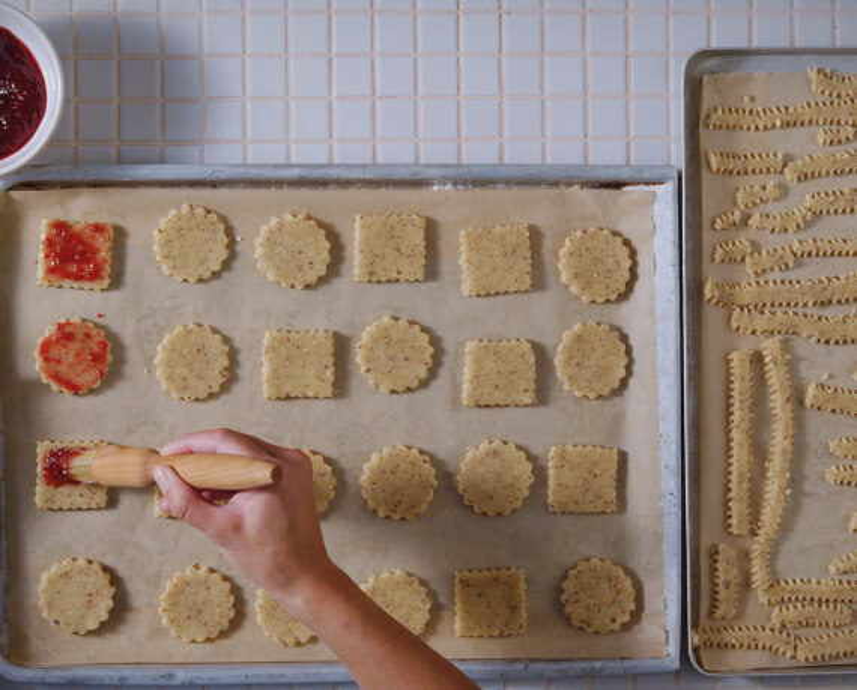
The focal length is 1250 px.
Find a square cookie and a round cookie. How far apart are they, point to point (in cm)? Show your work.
Square cookie: pixel (75, 254), depth ≈ 84.4 cm
Round cookie: pixel (394, 355), depth ≈ 85.4 cm
Difference across the image ≈ 22.6 cm
Depth difference = 85.4 - 84.4 = 1.0 cm
Total distance = sqrt(difference across the image^2 + depth difference^2) = sqrt(22.6^2 + 1.0^2) = 22.6 cm
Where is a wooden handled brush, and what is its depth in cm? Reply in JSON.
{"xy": [148, 460], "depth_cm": 77.7}
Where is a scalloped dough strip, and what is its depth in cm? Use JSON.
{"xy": [740, 441], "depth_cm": 85.4}
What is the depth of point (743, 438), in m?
0.854
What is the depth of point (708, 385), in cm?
85.7
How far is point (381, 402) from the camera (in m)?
0.859
